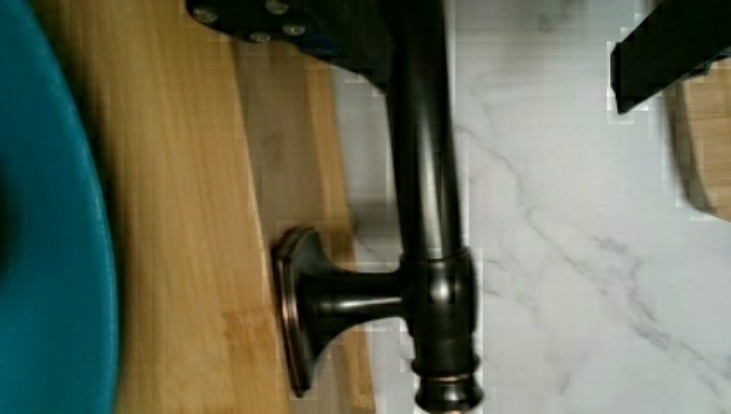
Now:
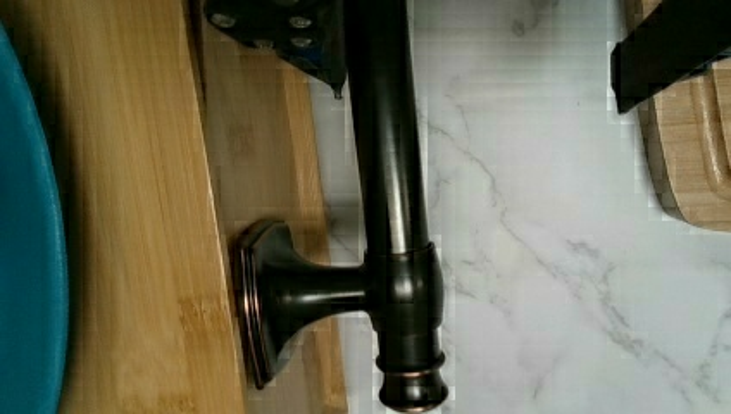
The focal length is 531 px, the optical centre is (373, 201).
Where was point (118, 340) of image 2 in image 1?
[162, 355]
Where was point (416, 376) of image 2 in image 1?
[453, 381]
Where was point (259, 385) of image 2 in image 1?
[298, 393]
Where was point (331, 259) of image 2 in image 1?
[356, 260]
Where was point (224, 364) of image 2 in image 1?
[270, 377]
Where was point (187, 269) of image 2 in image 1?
[231, 284]
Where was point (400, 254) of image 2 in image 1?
[437, 260]
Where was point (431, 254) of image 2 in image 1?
[469, 259]
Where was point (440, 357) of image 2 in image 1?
[477, 362]
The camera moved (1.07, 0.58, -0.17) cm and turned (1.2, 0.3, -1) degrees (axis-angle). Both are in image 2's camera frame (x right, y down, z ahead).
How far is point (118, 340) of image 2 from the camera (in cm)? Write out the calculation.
Match in image 1: (162, 355)
Lens distortion: small
Corrected for the turn = (162, 355) rotated by (-1.2, -0.3, 1) degrees = (155, 364)
Disparity in x = 155 - 118 = 37 px
Pixels from centre = 155 - 373 = -218 px
Depth = (focal length * move right - pixels from centre * move ahead) / disparity = (531 * 1.07 - (-218) * (-0.17)) / 37 = (568.17 - 37.06) / 37 = 531.11 / 37 = 14.4 cm
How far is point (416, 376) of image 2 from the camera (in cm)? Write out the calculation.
Match in image 1: (453, 381)
Lens distortion: small
Corrected for the turn = (453, 381) rotated by (-1.2, -0.3, 1) degrees = (447, 395)
Disparity in x = 447 - 416 = 31 px
Pixels from centre = 447 - 373 = 74 px
Depth = (focal length * move right - pixels from centre * move ahead) / disparity = (531 * 1.07 - 74 * (-0.17)) / 31 = (568.17 - (-12.58)) / 31 = 580.75 / 31 = 18.7 cm
